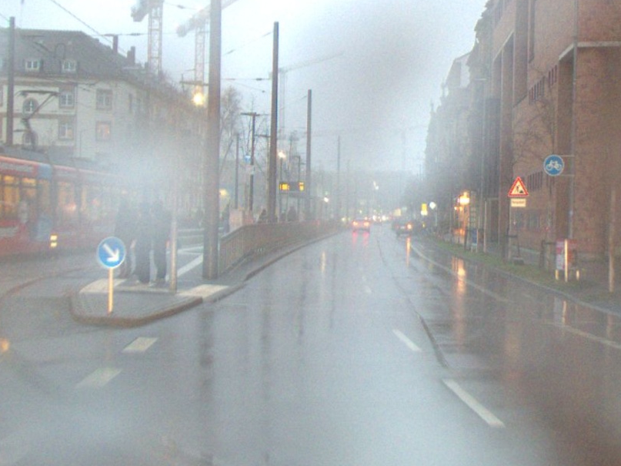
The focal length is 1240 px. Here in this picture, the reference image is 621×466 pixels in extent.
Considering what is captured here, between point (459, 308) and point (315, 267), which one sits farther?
point (459, 308)

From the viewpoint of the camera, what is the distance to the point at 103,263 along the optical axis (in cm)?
1755

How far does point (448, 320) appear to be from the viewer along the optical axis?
4926 centimetres

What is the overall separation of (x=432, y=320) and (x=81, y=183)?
33.0 m

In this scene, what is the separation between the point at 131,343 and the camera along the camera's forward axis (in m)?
17.6

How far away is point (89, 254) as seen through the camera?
17.6 m

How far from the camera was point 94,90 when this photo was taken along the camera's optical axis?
690 inches

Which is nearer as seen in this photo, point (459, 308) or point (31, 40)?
point (31, 40)

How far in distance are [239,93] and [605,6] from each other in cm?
3538

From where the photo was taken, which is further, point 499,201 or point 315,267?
point 499,201

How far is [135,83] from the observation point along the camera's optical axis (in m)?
17.6

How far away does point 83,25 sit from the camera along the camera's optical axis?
686 inches

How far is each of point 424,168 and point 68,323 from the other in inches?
1301

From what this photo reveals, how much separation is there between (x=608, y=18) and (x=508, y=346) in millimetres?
13315

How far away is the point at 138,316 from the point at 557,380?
22761 millimetres

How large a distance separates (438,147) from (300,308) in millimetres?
32142

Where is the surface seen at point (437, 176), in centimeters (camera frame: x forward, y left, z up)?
(4943, -507, 217)

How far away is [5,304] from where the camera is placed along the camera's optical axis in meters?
17.2

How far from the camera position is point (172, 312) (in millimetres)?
17794

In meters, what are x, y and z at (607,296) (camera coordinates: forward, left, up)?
(30.27, -7.28, -1.49)

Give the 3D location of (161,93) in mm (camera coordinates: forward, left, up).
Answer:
(17677, 2103, 1885)
